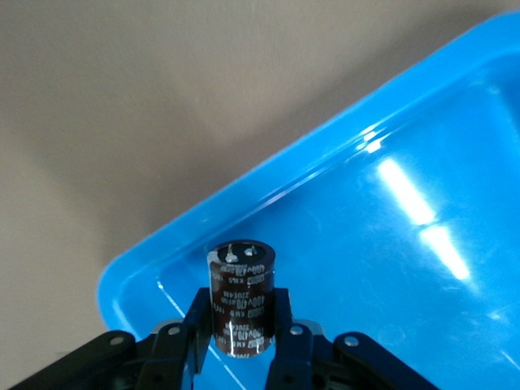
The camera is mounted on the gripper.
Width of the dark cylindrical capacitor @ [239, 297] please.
It measures about 2.8 centimeters.
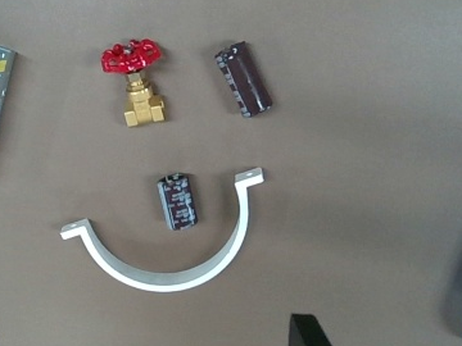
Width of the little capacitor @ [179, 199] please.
It measures about 2.8 centimeters.
